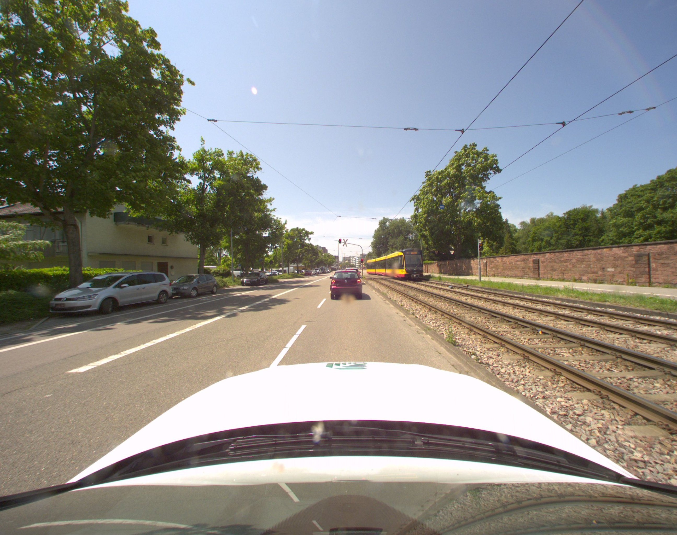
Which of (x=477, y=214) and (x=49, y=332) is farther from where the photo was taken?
(x=477, y=214)

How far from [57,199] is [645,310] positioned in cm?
2285

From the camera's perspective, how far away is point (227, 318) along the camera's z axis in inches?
317

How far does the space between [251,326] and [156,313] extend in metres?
5.73

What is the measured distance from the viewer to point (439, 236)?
32.2 meters

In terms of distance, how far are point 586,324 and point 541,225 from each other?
305 feet

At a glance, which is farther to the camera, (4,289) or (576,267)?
(576,267)

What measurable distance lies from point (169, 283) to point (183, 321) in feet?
25.9

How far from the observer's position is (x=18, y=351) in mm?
5284

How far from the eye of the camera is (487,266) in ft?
86.5

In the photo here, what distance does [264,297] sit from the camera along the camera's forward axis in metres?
13.9

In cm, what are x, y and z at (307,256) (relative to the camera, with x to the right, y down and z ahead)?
(-1056, -281, 7492)

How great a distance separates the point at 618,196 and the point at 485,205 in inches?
1668

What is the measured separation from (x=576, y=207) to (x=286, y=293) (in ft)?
286

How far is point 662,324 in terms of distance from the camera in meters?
6.10

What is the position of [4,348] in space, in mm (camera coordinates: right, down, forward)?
(-7561, 1814, 5650)

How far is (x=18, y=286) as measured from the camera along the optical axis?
12.6m

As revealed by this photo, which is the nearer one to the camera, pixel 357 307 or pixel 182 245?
pixel 357 307

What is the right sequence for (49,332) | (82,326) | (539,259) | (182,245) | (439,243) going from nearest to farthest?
1. (49,332)
2. (82,326)
3. (539,259)
4. (182,245)
5. (439,243)

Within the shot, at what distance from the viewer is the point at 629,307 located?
763 cm

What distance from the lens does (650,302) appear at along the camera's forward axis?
747 centimetres

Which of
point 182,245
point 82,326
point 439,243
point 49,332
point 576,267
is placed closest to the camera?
point 49,332

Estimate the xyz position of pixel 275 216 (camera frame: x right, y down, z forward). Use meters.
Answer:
(-9.59, -6.94, 36.05)
